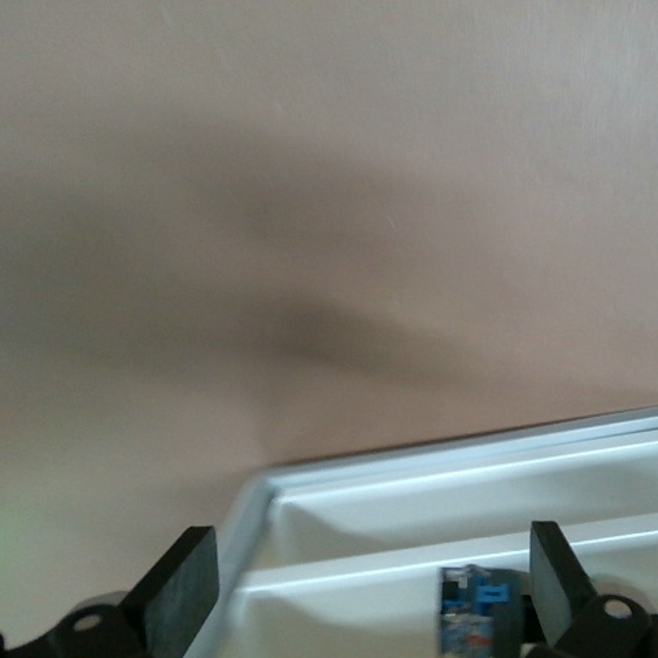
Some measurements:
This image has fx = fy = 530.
Identify whether the drawer fronts at (516,480) is left or right of the gripper in the image.
Right

how far do I still have to push forward to be even with the drawer fronts at (516,480)
Answer in mm.
152 millimeters

